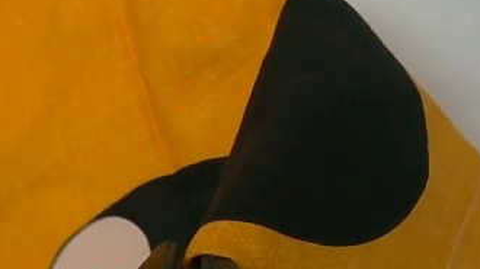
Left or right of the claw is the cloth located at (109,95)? left
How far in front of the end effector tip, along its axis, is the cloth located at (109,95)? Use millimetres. 191
